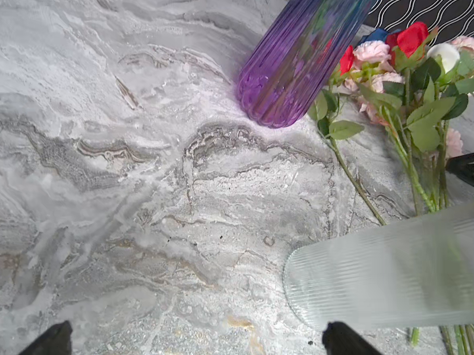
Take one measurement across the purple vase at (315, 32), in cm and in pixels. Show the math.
Physical size ≈ 7.7 cm
Opposite edges: (283, 9), (343, 53)
Size in pixels = sqrt((343 - 283)^2 + (53 - 9)^2) = 74 px
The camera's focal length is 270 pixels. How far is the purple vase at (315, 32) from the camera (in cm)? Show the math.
Distance from the camera = focal length * physical size / size in pixels = 270 * 7.7 / 74 = 28.1 cm
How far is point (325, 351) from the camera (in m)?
0.28
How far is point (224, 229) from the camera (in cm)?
30.2
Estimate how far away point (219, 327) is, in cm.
26.1
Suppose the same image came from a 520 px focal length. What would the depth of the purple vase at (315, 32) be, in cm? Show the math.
Distance from the camera = focal length * physical size / size in pixels = 520 * 7.7 / 74 = 54.1 cm
